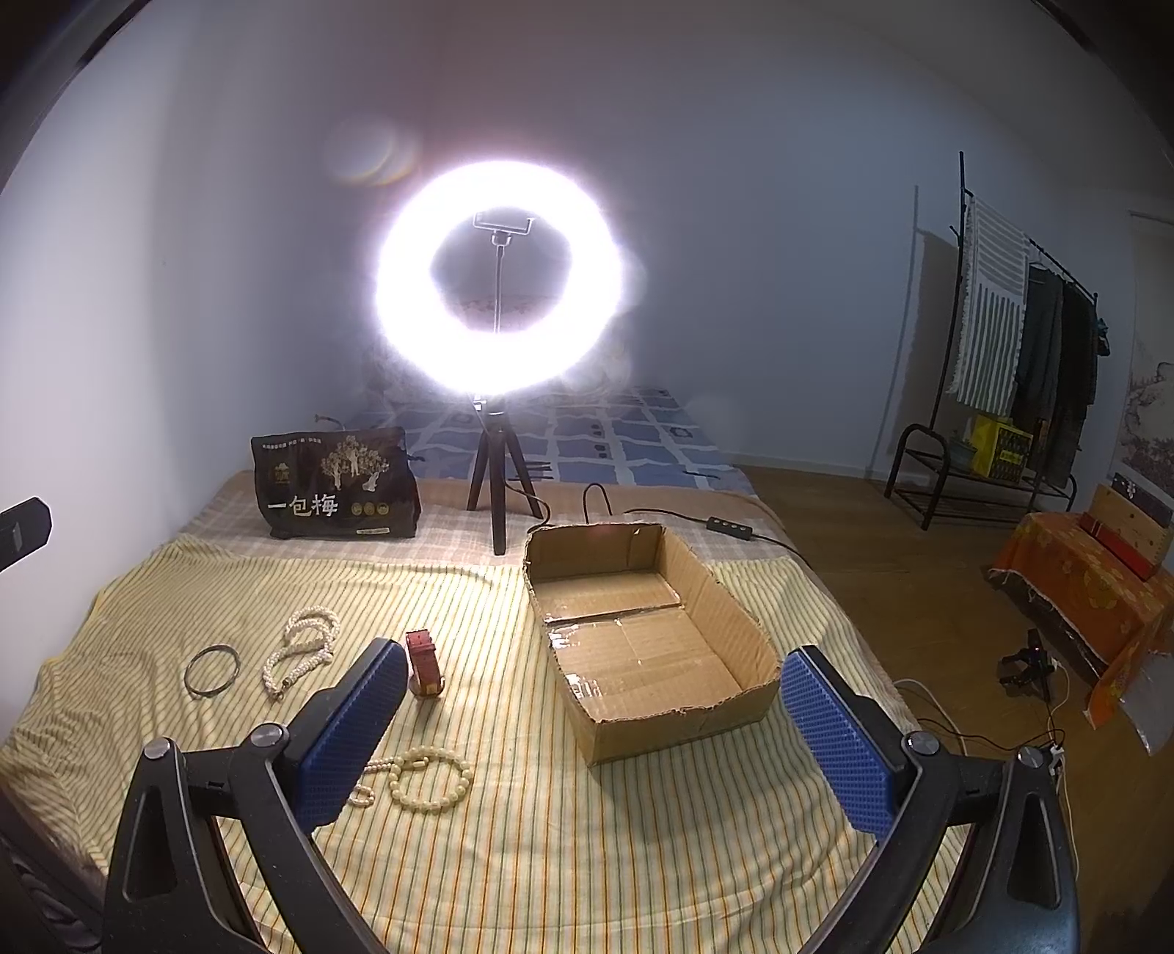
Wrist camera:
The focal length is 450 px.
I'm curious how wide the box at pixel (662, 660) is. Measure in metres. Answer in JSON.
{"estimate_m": 0.182}
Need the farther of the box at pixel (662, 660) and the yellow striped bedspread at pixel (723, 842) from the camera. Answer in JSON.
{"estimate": "box"}
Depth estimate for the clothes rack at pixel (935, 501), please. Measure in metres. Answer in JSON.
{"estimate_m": 1.459}
